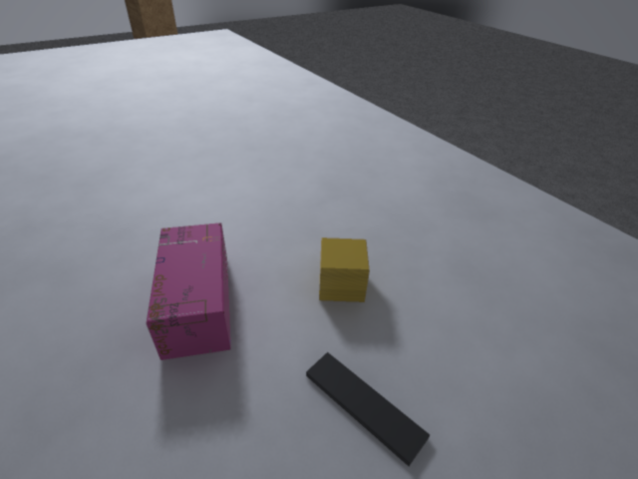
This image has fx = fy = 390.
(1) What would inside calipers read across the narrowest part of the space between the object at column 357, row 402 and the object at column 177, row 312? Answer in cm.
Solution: 4.5
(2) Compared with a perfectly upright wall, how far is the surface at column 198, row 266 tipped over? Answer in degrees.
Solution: 90
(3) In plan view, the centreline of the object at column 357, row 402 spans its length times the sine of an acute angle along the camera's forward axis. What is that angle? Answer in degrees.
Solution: 43
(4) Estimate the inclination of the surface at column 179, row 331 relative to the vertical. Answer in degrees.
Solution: 0
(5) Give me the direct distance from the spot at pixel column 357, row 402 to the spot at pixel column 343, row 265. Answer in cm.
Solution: 7.6
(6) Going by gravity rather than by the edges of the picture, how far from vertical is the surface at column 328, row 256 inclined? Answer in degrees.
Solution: 90
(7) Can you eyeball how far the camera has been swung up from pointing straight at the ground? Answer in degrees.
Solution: 50
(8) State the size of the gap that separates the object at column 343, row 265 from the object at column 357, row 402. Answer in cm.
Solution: 4.0
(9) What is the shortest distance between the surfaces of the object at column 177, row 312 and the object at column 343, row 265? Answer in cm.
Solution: 5.6
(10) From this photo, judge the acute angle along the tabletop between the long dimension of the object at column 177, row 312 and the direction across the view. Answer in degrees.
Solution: 78
